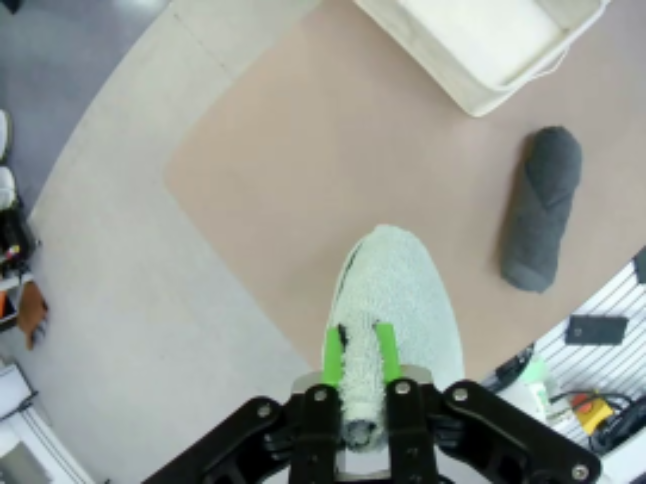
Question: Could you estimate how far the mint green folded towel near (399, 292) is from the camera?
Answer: 17.9 centimetres

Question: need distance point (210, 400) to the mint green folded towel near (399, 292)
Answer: 187.1 centimetres

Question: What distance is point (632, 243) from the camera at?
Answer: 41.9 centimetres

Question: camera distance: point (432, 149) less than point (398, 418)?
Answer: No

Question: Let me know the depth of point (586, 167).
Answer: 41.9 centimetres

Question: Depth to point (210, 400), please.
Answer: 175.7 centimetres

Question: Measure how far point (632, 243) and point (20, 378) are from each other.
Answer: 385.4 centimetres

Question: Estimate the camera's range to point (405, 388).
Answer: 10.5 centimetres

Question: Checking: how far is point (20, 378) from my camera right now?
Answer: 230.9 centimetres

